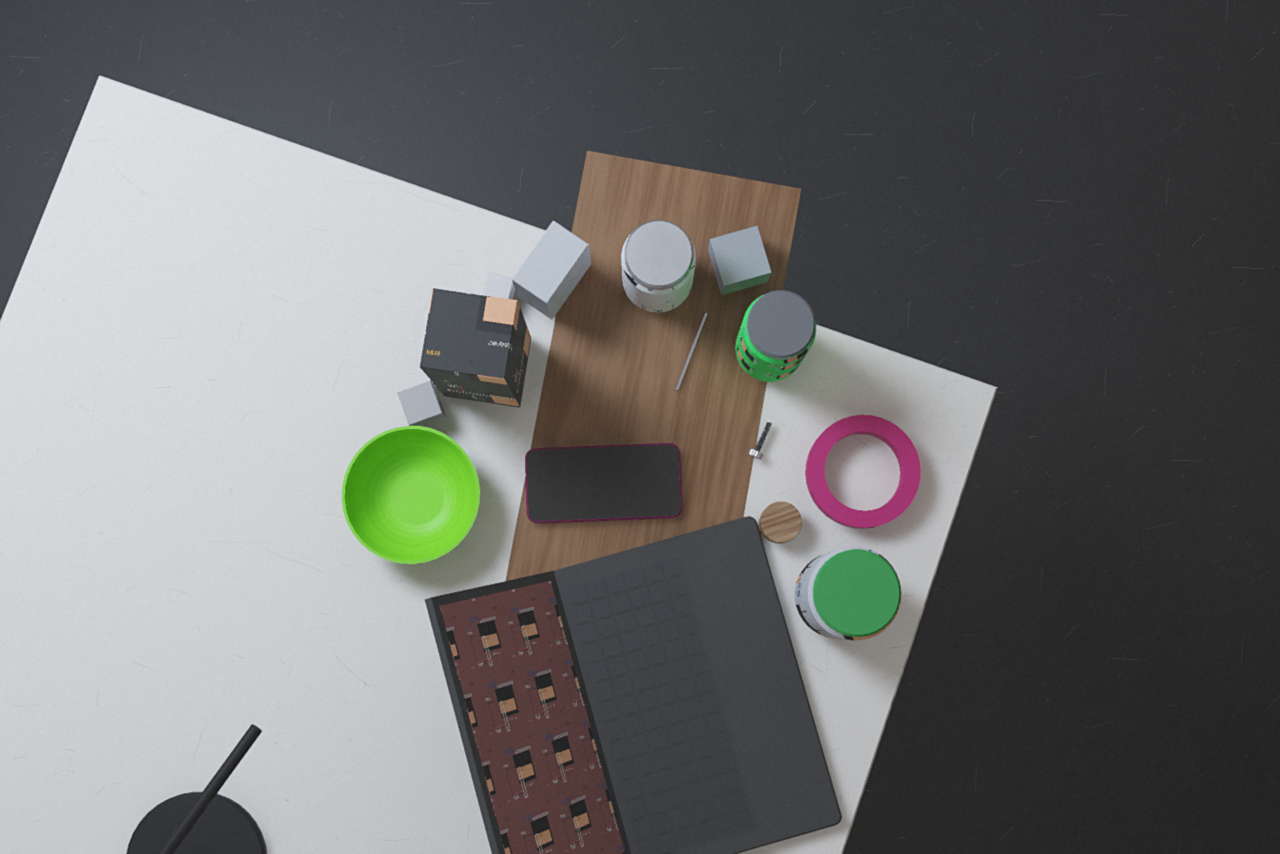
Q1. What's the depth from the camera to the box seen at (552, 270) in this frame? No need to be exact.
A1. 155 cm

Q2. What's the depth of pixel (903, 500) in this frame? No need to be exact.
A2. 159 cm

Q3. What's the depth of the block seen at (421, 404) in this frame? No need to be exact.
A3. 159 cm

